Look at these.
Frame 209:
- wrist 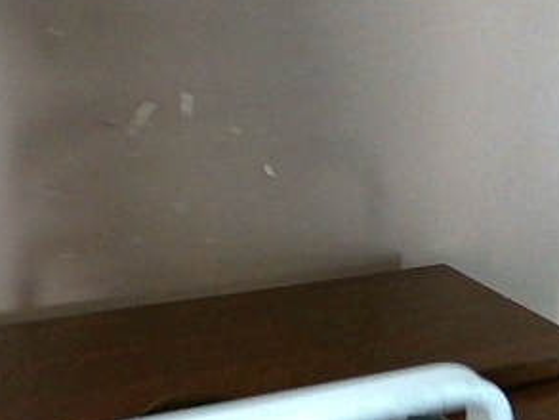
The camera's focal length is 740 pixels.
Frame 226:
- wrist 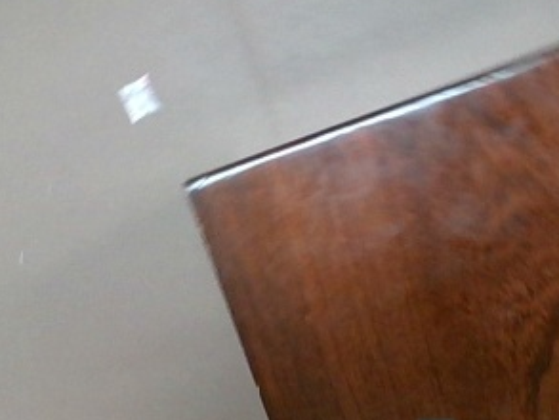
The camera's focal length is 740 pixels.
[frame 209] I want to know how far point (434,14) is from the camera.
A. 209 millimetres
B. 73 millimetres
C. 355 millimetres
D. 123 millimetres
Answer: C. 355 millimetres
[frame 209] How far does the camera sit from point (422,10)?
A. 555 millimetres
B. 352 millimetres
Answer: B. 352 millimetres
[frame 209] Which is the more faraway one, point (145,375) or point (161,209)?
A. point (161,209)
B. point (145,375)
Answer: A. point (161,209)
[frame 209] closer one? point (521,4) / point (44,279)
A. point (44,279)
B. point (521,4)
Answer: A. point (44,279)
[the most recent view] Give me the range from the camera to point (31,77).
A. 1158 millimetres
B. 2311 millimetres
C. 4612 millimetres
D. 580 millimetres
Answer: D. 580 millimetres
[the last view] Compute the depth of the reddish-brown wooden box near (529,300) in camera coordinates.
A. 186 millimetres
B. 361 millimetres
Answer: B. 361 millimetres
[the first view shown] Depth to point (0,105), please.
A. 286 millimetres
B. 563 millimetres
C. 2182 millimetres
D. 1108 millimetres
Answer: A. 286 millimetres
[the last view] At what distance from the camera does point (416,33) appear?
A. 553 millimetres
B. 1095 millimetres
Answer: A. 553 millimetres
